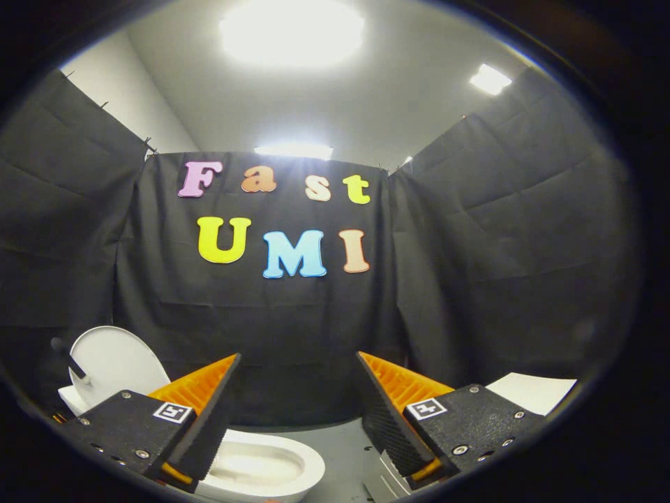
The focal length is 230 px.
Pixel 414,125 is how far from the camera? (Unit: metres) It's about 2.600 m away.
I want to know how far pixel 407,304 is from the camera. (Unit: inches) Pixel 407,304 sits about 46.0 in away.
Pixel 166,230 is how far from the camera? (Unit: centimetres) 110.9 cm.
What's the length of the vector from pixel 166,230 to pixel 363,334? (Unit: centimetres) I get 140.9 cm.
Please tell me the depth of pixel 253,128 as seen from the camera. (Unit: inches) I'd say 106.8 in.
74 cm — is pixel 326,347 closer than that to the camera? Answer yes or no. no
